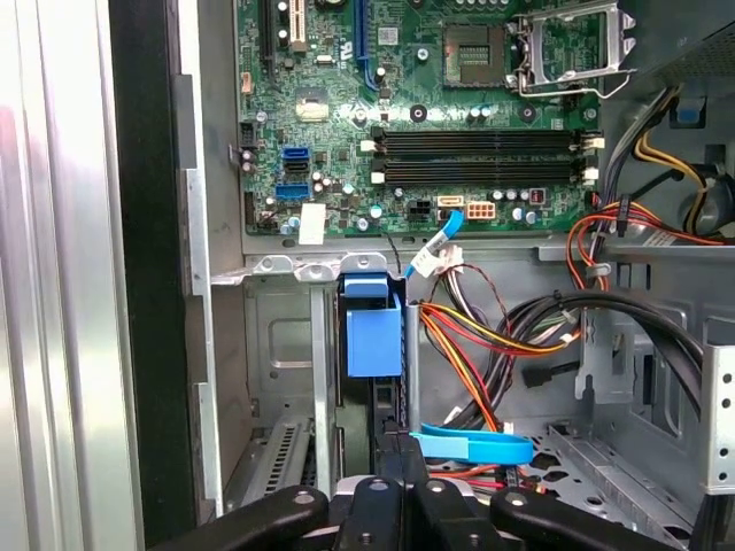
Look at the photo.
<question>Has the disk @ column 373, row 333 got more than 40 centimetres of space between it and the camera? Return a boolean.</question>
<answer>False</answer>
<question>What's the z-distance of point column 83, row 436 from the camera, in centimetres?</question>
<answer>~33.6 centimetres</answer>
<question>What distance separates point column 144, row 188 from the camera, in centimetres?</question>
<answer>~15.2 centimetres</answer>
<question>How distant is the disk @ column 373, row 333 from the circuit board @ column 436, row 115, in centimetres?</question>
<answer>~19.3 centimetres</answer>
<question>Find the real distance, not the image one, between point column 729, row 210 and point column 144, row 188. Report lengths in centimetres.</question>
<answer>~37.6 centimetres</answer>
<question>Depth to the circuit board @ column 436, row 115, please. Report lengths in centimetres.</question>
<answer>~30.7 centimetres</answer>
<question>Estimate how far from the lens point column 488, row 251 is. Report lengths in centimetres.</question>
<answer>~32.6 centimetres</answer>
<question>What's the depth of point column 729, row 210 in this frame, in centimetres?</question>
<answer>~32.2 centimetres</answer>
